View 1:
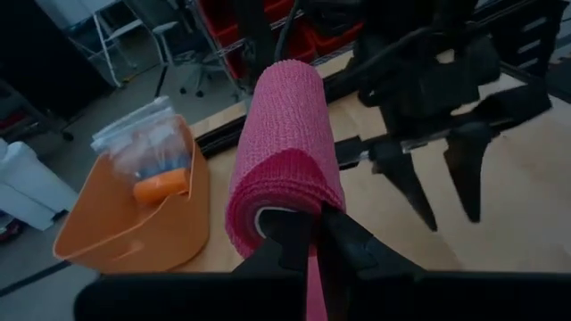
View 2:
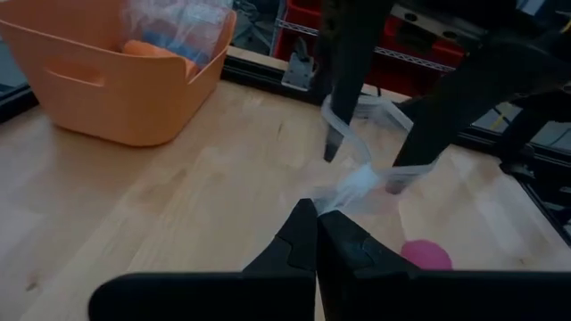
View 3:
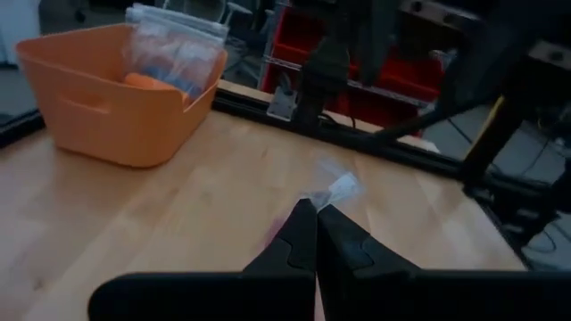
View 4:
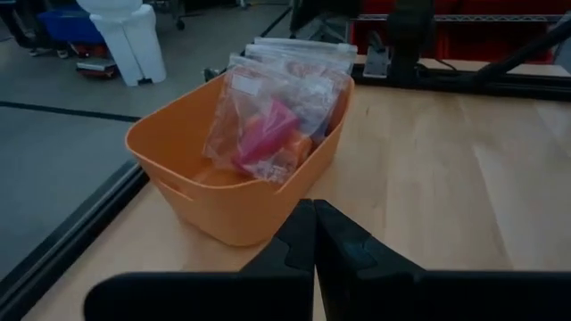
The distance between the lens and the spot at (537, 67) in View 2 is eleven centimetres.
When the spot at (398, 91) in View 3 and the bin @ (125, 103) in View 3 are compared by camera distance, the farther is the spot at (398, 91) in View 3.
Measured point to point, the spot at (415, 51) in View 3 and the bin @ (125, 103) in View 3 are twenty-nine centimetres apart.
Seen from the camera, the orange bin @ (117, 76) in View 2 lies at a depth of twenty-seven centimetres.
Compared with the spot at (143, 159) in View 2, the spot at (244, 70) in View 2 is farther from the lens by twenty-two centimetres.
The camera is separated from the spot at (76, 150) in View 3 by thirty-six centimetres.
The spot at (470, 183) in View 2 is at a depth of forty-six centimetres.
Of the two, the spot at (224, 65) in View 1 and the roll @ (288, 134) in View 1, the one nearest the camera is the roll @ (288, 134) in View 1.
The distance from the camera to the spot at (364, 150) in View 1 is twenty-five centimetres.
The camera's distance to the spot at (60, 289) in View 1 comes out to one hundred seventy-two centimetres.
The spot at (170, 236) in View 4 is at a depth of thirty-six centimetres.
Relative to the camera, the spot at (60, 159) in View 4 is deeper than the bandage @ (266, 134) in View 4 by one hundred forty-four centimetres.
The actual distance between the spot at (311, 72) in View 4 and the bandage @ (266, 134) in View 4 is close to ten centimetres.
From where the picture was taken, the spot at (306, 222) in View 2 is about eight centimetres away.
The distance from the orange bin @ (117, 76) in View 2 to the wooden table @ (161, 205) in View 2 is thirteen centimetres.
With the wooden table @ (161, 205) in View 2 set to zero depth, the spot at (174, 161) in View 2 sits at five centimetres.
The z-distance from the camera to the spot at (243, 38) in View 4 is three hundred thirty-nine centimetres.
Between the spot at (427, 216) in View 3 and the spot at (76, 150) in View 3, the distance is fifty-two centimetres.
